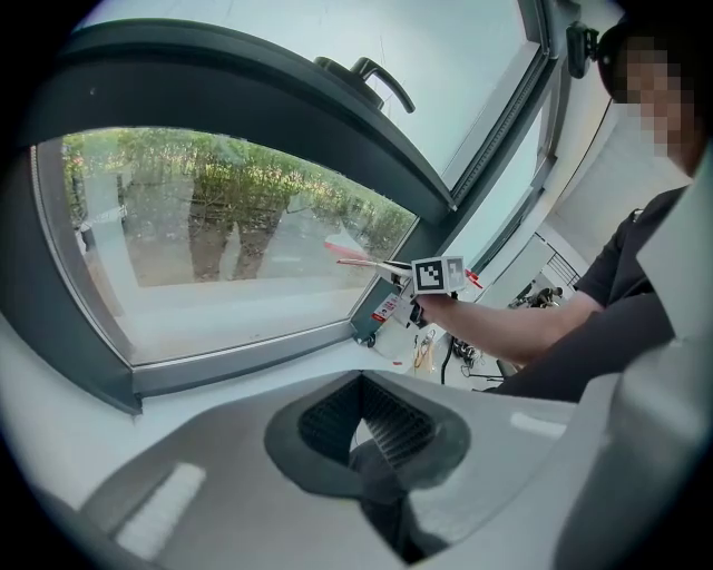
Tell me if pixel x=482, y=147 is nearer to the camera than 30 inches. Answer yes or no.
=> yes
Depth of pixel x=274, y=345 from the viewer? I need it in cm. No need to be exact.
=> 52 centimeters
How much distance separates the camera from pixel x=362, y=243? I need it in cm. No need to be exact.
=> 53 centimeters
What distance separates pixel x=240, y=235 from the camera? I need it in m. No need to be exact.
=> 0.30 meters
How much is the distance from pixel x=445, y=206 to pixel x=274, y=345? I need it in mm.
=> 705 millimeters
